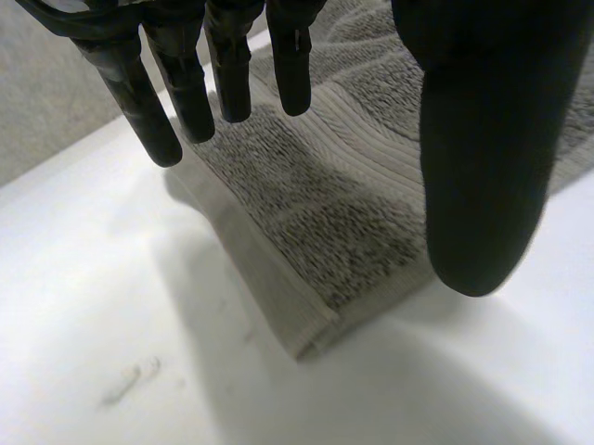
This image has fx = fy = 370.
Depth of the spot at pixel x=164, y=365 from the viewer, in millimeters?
approximately 140 mm
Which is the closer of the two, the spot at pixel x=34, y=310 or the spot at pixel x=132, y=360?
the spot at pixel x=132, y=360
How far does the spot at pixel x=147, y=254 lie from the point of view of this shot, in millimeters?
approximately 210 mm
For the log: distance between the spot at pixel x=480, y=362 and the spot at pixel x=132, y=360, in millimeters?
approximately 131 mm
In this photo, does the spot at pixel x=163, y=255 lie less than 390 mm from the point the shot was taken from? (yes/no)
yes
